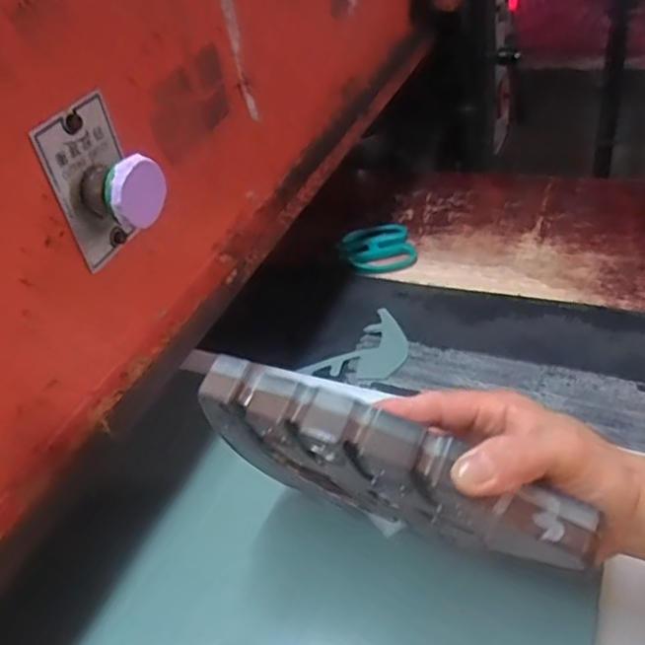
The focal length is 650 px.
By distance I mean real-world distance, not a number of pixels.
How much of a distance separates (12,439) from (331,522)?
0.185 metres

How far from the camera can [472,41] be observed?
0.943m

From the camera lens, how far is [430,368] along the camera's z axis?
55.6cm

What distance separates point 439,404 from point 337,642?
5.52 inches

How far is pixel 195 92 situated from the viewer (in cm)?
46.3

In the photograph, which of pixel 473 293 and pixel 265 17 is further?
pixel 473 293

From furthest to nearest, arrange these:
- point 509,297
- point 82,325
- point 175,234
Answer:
point 509,297 > point 175,234 > point 82,325

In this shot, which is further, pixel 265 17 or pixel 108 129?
pixel 265 17

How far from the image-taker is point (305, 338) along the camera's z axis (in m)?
0.595

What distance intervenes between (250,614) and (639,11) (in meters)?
1.377

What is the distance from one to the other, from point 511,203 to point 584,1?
0.790m

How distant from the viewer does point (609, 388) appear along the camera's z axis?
50.8 cm

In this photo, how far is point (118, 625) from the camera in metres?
0.371

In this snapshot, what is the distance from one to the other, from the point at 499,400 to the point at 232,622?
19.0 cm

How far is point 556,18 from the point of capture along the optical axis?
1374 mm

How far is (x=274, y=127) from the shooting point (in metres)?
0.576

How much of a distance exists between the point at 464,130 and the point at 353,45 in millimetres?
379

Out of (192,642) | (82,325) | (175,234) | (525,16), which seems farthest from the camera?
(525,16)

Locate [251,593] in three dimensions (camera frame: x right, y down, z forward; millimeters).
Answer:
(-40, 152, 367)

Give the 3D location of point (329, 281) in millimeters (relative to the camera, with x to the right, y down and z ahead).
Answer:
(8, -42, 667)

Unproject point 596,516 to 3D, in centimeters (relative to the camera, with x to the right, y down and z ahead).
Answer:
(11.6, 8.2, 27.7)

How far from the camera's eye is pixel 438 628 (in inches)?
13.37

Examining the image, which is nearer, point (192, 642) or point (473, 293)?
point (192, 642)
